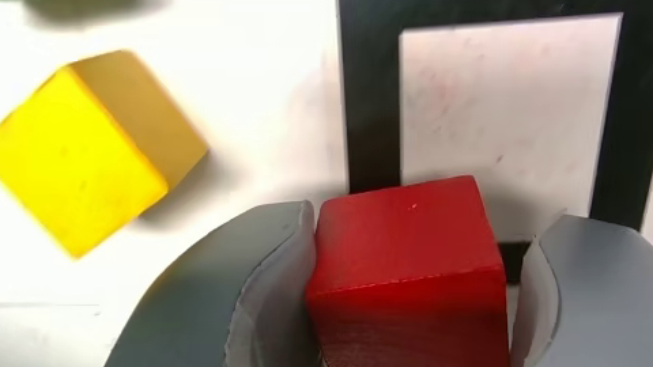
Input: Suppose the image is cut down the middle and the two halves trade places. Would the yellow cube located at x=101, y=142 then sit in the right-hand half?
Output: yes
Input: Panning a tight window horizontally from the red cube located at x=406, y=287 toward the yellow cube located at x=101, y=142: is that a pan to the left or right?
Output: left
